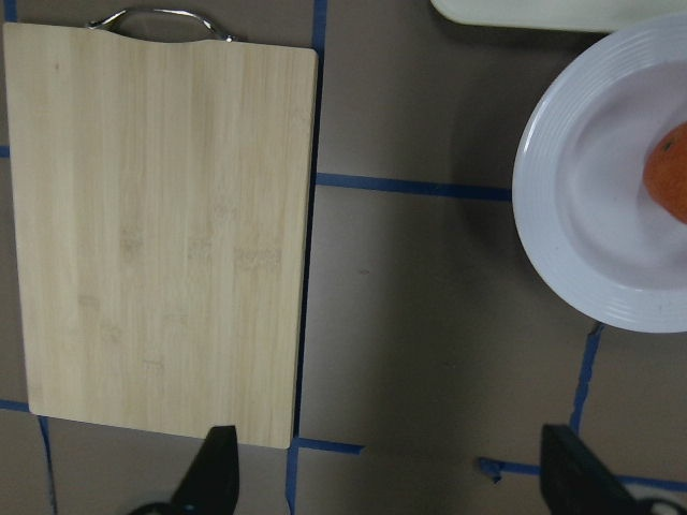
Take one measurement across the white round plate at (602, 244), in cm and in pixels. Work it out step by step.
Physical size: about 20.2 cm
Opposite edges: (600, 41), (600, 320)
Size in pixels = 320 - 41 = 279 px
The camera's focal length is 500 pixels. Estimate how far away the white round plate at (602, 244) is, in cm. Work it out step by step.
Depth = focal length * physical size / size in pixels = 500 * 20.2 / 279 = 36.2 cm
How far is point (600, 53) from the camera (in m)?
0.341
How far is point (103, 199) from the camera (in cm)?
41.0
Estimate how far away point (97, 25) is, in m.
0.391
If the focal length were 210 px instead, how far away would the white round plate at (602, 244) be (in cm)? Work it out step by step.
Depth = focal length * physical size / size in pixels = 210 * 20.2 / 279 = 15.2 cm
